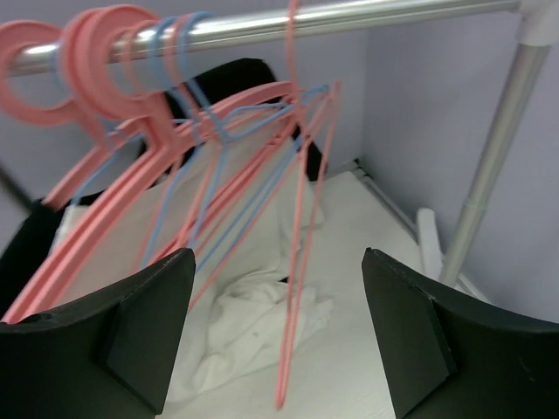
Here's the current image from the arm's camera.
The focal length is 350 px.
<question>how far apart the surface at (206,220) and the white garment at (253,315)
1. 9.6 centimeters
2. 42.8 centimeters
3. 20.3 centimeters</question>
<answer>3. 20.3 centimeters</answer>
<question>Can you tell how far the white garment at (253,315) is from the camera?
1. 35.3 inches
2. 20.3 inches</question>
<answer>2. 20.3 inches</answer>
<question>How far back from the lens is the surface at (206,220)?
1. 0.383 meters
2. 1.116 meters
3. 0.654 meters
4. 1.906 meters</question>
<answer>1. 0.383 meters</answer>
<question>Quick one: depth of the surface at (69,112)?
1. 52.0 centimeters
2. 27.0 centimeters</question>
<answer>2. 27.0 centimeters</answer>
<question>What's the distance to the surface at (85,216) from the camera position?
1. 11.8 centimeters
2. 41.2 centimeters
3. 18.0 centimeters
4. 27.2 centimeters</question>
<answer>4. 27.2 centimeters</answer>
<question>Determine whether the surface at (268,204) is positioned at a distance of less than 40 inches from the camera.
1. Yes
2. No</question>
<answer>1. Yes</answer>
